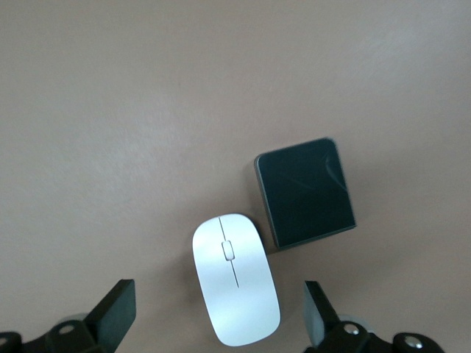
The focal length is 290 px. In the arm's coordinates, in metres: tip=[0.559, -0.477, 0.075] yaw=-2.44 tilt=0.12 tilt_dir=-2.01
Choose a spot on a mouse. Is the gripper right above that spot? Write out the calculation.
Mouse: pixel (235, 278)
Going straight down, the gripper lands at: (216, 257)
Error right in the image ≈ 0.014 m
Error up in the image ≈ -0.019 m
Image right, in the arm's axes = (cos(yaw), sin(yaw)) = (cos(-2.44), sin(-2.44)) = (-0.764, -0.645)
Image up, in the arm's axes = (-sin(yaw), cos(yaw)) = (0.645, -0.764)
Move = error right × image right + error up × image up = 0.014 × (-0.764, -0.645) + (-0.019) × (0.645, -0.764) = (-0.023, 0.005) m
New position = tip + move = (0.559, -0.477) + (-0.023, 0.005) = (0.536, -0.472) m
Length of the move = √((-0.023)² + 0.005²) = 0.024 m
Lined up (within 0.02 m)? 0.024 ≥ 0.02, so no
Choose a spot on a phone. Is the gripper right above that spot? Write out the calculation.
Phone: pixel (306, 192)
Going straight down, the gripper lands at: (216, 257)
Error right in the image ≈ 0.078 m
Error up in the image ≈ 0.047 m
Image right, in the arm's axes = (cos(yaw), sin(yaw)) = (cos(-2.44), sin(-2.44)) = (-0.764, -0.645)
Image up, in the arm's axes = (-sin(yaw), cos(yaw)) = (0.645, -0.764)
Move = error right × image right + error up × image up = 0.078 × (-0.764, -0.645) + 0.047 × (0.645, -0.764) = (-0.029, -0.086) m
New position = tip + move = (0.559, -0.477) + (-0.029, -0.086) = (0.530, -0.563) m
Length of the move = √((-0.029)² + (-0.086)²) = 0.091 m
Lined up (within 0.02 m)? 0.091 ≥ 0.02, so no
